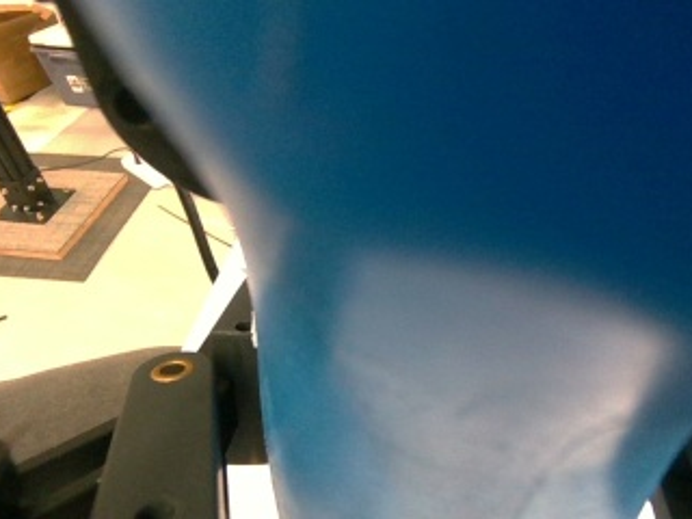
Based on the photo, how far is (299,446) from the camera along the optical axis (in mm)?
76

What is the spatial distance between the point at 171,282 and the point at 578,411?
1.37 meters

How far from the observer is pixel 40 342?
1.19 metres

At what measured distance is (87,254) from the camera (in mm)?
1417

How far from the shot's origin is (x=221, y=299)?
0.36m

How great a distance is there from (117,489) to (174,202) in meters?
1.67

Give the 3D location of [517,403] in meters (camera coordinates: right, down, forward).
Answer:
(0.022, 0.019, 0.059)

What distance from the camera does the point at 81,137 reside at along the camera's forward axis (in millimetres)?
1878

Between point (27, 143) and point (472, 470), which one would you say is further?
point (27, 143)

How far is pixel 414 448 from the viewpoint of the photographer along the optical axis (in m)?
0.07

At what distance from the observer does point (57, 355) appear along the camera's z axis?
116.2cm

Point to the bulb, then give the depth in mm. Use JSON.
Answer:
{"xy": [517, 217], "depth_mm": 47}

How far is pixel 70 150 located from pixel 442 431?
207.5 cm

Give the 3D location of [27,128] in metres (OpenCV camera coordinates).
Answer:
(-1.278, -0.526, 1.937)

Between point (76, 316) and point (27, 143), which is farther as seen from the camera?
point (27, 143)

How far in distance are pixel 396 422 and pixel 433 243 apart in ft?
0.10

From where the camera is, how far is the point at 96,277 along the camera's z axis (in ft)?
4.42

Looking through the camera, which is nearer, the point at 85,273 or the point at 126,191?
the point at 85,273
